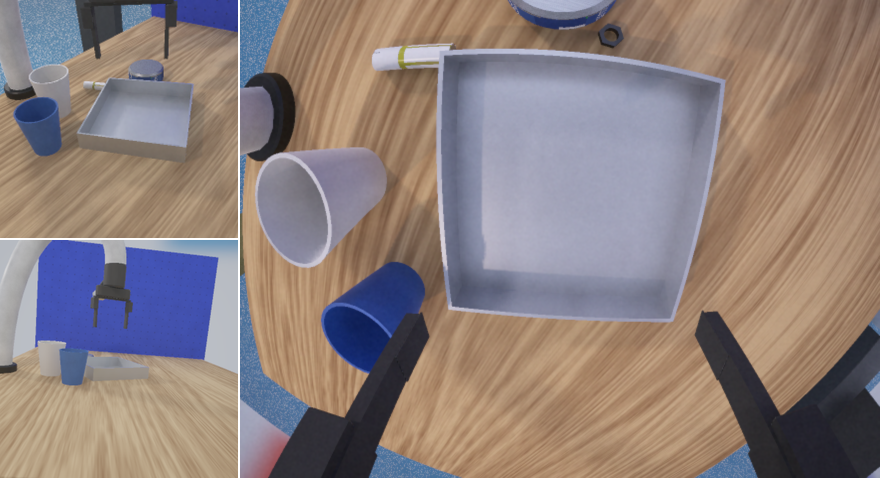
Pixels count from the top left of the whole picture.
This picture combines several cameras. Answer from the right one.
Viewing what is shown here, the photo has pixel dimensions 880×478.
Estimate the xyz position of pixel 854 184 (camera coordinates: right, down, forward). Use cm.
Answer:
(32.8, -6.1, 23.3)

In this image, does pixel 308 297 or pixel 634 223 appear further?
pixel 308 297

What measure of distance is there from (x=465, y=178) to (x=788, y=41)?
309 mm

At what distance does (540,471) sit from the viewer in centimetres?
43.1

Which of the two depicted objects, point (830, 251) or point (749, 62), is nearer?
point (749, 62)

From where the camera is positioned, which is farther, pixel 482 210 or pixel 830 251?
pixel 830 251

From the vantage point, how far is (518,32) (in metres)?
0.19

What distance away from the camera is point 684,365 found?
1.058 ft

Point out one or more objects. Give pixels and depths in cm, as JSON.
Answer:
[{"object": "nut", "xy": [615, 31], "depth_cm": 18.7}, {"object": "cup", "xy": [378, 302], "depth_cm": 19.9}, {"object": "tray", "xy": [571, 182], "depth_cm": 23.4}, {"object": "battery", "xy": [409, 56], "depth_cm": 17.9}]

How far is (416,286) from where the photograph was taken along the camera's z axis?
0.26 metres

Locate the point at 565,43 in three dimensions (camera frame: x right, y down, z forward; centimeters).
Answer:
(0.4, -14.2, 19.5)

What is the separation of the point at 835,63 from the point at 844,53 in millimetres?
23

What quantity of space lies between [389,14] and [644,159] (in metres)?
0.24

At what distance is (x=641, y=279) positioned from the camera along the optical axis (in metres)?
0.27

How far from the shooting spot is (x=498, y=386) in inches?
13.03

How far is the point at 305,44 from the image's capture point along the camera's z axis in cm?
17.7

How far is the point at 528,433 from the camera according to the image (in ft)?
1.23

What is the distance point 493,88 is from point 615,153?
104 mm
